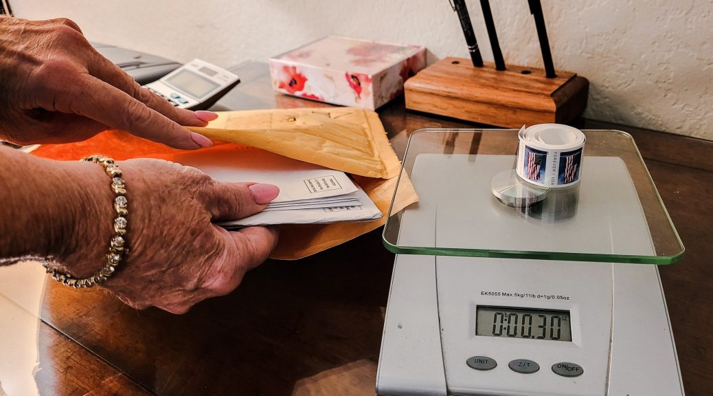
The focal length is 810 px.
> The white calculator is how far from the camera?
About 0.802 metres
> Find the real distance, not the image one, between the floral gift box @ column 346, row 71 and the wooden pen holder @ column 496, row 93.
About 0.147 metres
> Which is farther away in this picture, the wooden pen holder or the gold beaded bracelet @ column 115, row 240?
The wooden pen holder
